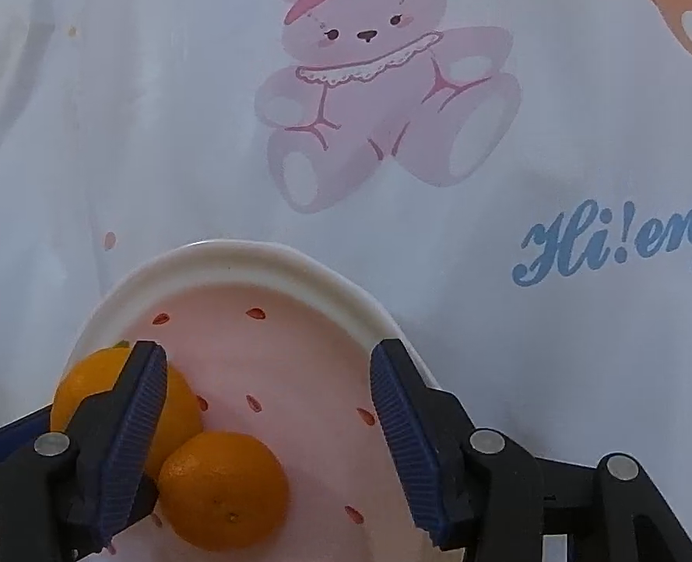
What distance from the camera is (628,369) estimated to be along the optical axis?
0.117 meters

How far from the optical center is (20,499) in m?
0.058

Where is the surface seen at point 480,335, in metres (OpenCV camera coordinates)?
(0.041, 0.017, 0.143)

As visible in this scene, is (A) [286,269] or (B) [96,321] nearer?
(A) [286,269]

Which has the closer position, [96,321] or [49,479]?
[49,479]

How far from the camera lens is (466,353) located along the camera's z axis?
0.473ft

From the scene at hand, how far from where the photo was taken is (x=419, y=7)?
6.86 inches

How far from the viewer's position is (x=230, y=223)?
0.197m

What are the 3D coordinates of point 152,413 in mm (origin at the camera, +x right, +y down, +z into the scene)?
(-44, 32, 104)

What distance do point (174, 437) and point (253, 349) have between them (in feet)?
0.151

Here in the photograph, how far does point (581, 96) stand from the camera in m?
0.134

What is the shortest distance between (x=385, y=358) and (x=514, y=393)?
0.155 feet

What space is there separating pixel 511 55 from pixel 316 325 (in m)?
0.118

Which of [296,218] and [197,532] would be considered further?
[296,218]

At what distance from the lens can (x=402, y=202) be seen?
6.48 inches

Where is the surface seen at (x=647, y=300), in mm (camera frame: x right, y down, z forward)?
(87, 8, 118)

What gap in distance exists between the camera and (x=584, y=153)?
132 mm

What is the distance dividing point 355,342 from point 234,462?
0.183 feet

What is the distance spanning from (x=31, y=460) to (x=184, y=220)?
154mm

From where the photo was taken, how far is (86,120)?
254mm

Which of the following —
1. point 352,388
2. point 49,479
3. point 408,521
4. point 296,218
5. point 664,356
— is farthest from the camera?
point 296,218

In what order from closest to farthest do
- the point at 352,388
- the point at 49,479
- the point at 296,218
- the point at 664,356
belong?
the point at 49,479
the point at 664,356
the point at 352,388
the point at 296,218

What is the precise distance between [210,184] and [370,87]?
83mm
